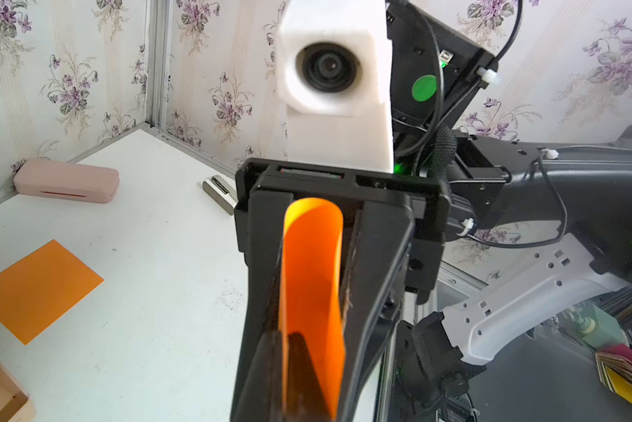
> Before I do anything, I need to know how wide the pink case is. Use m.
0.069
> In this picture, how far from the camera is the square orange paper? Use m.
0.469
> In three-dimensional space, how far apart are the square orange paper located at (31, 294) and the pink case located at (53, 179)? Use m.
0.213
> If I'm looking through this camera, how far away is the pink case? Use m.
0.601
